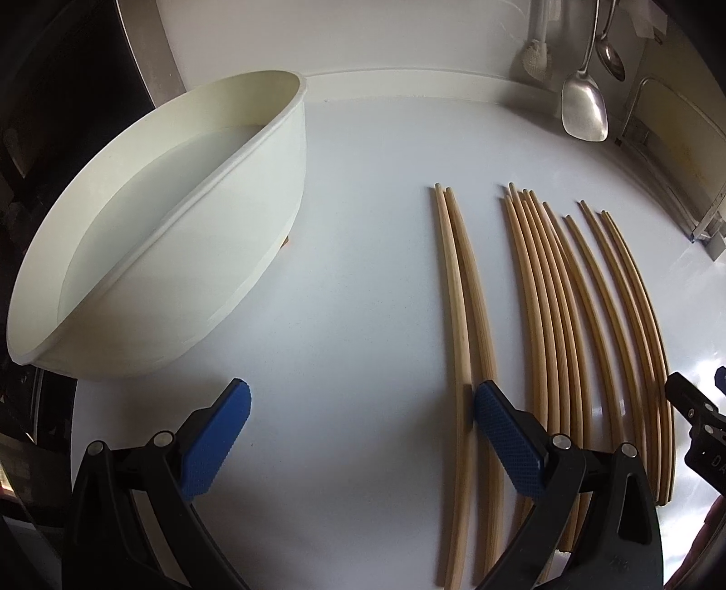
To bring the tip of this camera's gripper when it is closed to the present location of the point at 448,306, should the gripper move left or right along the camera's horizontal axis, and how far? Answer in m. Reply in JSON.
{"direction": "right", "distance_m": 0.044}

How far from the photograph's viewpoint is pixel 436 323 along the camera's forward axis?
5.27 inches

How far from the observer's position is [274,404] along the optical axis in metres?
0.119

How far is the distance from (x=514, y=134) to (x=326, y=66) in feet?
0.794

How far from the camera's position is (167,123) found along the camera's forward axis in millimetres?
200

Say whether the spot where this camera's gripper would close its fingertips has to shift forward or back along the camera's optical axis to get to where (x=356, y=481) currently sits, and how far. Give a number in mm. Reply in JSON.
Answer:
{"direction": "back", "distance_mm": 30}

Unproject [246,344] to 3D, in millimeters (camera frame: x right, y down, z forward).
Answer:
(-60, 21, 135)

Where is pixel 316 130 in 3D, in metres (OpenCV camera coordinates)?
(-0.047, -0.176, 0.243)

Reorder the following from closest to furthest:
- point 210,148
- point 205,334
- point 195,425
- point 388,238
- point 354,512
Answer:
point 195,425 → point 354,512 → point 205,334 → point 388,238 → point 210,148

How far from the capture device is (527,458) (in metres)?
0.063

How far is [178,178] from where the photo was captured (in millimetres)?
186

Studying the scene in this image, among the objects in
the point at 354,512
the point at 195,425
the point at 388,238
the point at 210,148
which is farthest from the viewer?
the point at 210,148

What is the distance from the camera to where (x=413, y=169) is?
197mm

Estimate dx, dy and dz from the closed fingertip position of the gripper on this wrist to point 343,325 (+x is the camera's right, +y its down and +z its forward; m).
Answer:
(-0.009, -0.024, 0.006)

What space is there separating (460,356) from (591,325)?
3.58 inches

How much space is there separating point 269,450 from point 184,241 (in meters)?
0.094

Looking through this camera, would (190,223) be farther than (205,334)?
No

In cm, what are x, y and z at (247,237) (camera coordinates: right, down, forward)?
(-4.9, -2.8, 11.1)

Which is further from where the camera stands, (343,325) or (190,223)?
(343,325)

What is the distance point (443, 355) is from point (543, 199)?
0.158 metres

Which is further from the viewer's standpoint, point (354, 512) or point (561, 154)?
point (561, 154)

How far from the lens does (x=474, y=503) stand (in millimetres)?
90

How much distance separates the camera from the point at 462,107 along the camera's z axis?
264mm

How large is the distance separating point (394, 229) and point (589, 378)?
0.146m

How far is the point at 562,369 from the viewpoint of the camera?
111 millimetres

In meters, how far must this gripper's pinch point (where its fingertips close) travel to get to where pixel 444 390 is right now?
0.040

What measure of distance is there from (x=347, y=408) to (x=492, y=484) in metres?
0.075
